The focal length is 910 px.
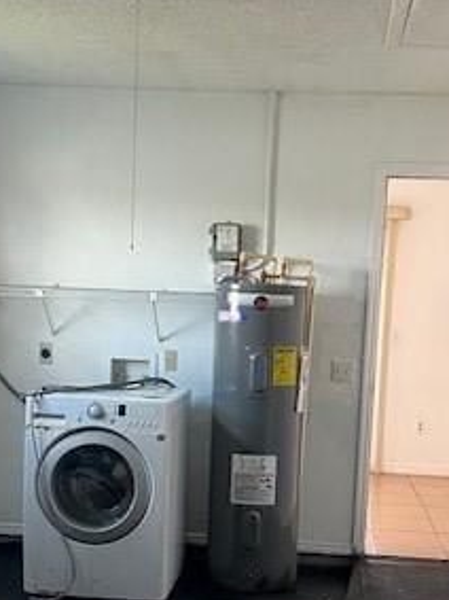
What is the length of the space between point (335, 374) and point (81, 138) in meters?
1.83

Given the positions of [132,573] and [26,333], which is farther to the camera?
[26,333]

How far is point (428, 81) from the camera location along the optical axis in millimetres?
4480

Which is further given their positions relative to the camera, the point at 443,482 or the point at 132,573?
the point at 443,482

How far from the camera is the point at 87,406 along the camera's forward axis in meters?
4.02

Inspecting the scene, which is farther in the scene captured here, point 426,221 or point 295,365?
point 426,221

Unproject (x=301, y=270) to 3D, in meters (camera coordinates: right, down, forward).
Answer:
(0.40, -0.15, 4.80)

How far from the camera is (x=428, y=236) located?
23.5 feet

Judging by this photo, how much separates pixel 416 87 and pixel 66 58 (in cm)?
168

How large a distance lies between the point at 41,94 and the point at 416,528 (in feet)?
10.8

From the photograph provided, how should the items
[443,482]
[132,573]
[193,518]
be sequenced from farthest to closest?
1. [443,482]
2. [193,518]
3. [132,573]

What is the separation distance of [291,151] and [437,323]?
283cm

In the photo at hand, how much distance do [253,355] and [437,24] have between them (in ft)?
5.22

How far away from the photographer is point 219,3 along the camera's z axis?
11.4 ft

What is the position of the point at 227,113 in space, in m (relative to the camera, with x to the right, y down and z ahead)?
(0.02, -0.95, 4.90)

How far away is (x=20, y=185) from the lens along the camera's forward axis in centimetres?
501

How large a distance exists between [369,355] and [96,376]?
1.47 meters

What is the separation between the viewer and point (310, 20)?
363cm

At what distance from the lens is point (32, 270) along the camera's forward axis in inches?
196

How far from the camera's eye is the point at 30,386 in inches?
195

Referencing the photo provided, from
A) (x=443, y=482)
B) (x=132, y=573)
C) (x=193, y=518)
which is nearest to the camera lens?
(x=132, y=573)

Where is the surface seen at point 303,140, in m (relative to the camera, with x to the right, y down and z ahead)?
(0.41, -0.81, 4.85)

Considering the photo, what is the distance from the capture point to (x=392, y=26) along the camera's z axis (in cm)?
361
